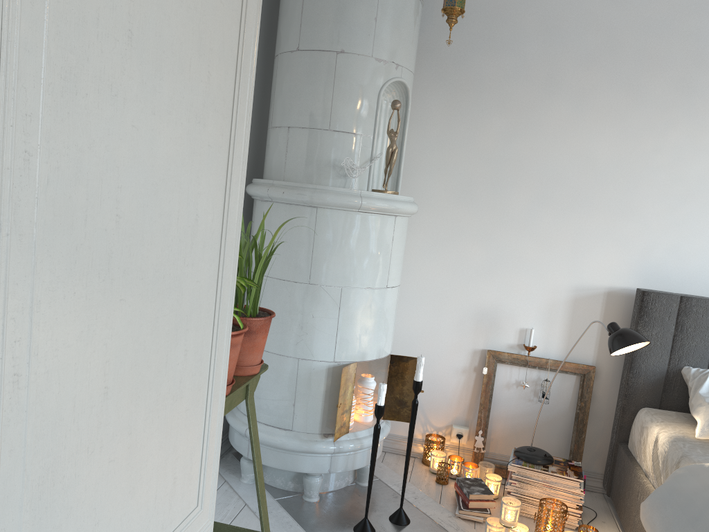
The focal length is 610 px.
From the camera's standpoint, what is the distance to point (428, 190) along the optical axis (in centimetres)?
313

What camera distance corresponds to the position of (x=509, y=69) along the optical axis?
299 centimetres

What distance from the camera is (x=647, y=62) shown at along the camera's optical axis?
2873mm

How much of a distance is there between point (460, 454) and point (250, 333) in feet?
6.19

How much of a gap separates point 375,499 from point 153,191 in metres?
2.36

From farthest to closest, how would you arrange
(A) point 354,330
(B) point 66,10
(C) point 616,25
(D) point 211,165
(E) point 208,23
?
(C) point 616,25 → (A) point 354,330 → (D) point 211,165 → (E) point 208,23 → (B) point 66,10

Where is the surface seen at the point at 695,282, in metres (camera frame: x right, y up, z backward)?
(1.63, -0.02, -2.93)

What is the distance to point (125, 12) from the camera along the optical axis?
57 cm

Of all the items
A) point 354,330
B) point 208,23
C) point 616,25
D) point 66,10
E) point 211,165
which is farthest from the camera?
point 616,25

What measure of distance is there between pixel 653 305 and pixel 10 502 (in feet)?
9.35

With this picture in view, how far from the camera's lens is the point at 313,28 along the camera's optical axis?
245 centimetres

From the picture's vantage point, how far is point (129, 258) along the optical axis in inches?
24.9

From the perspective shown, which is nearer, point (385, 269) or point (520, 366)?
point (385, 269)

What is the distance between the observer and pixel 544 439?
3141mm

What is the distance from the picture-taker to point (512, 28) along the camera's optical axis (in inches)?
117

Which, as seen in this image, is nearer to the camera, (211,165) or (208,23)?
(208,23)

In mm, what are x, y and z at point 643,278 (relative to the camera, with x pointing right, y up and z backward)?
(1399, -4, -2970)

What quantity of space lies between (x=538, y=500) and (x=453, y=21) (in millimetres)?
2146

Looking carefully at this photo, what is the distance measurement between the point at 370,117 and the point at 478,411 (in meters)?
1.59

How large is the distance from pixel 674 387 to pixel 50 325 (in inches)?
115

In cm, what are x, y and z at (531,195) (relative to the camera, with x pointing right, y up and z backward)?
(87, 40, -303)

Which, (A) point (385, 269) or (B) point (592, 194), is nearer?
(A) point (385, 269)

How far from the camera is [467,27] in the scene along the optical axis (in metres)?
3.01
